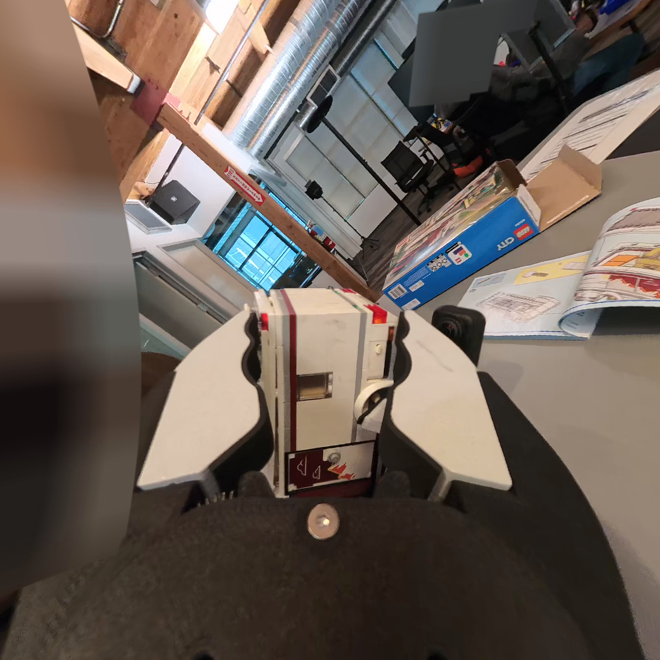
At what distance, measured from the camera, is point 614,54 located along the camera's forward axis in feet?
5.305

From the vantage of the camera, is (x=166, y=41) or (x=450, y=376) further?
(x=166, y=41)

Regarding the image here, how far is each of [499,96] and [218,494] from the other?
2408mm

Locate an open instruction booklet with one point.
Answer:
(571, 296)

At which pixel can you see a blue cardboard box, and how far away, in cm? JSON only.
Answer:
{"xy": [464, 243], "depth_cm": 46.4}

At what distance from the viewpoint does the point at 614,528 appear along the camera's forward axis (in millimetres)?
173

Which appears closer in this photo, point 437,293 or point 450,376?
point 450,376

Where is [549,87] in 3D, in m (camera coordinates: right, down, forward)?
(1.270, -1.405, 1.604)

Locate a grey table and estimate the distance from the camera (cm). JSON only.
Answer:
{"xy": [571, 410], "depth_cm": 23.5}

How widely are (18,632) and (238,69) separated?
5.712 m

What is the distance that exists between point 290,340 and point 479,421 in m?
0.087

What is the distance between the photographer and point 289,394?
0.469 ft

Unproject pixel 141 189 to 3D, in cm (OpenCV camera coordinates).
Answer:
(-255.5, -190.4, 374.5)

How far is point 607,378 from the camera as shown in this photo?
23.0cm

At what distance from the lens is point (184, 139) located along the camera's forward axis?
8.735 ft

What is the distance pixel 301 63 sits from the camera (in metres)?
3.862

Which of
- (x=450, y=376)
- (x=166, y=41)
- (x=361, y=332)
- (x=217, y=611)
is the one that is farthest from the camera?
(x=166, y=41)

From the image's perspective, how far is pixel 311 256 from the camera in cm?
306.4

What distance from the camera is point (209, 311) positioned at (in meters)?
3.318

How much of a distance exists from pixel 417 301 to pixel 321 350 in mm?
467
